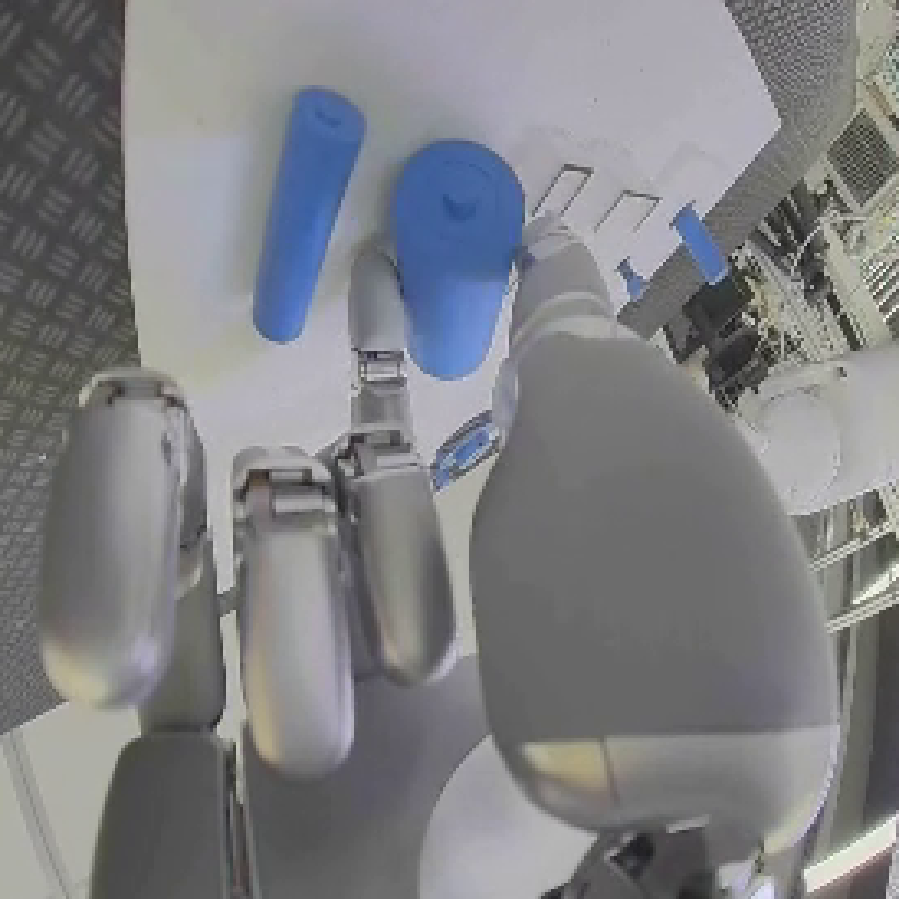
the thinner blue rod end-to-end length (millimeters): 49
